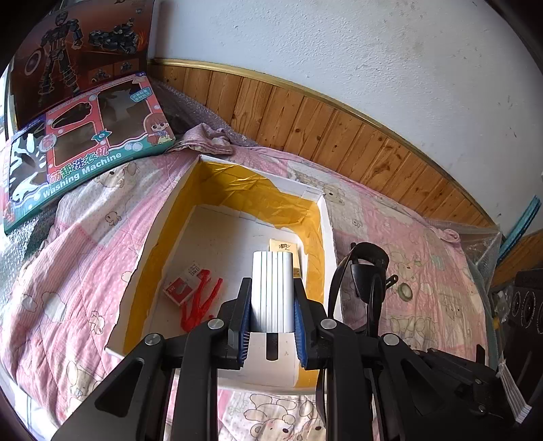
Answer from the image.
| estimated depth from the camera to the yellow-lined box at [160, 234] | 9 in |
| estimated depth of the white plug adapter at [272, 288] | 4 in |
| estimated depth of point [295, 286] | 4 in |
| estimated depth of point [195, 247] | 13 in |
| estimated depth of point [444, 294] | 18 in |
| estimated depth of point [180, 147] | 17 in |
